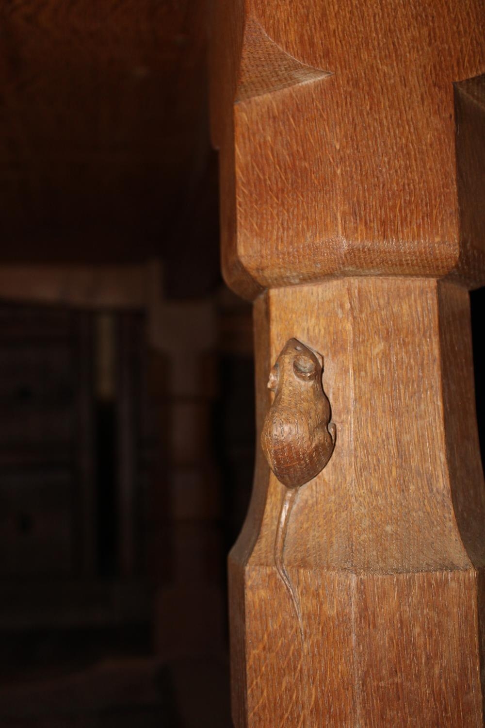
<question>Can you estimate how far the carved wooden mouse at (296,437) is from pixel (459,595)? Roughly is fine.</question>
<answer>Roughly 8 cm.</answer>
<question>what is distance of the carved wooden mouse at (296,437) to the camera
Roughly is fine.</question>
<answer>The depth is 39 cm.</answer>
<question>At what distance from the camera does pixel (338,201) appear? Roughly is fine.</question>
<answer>It's about 40 cm away.</answer>
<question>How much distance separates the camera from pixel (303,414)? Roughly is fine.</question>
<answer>Approximately 39 cm.</answer>
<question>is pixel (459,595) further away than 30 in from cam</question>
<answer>nope</answer>
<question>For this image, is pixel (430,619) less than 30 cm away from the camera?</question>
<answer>nope</answer>
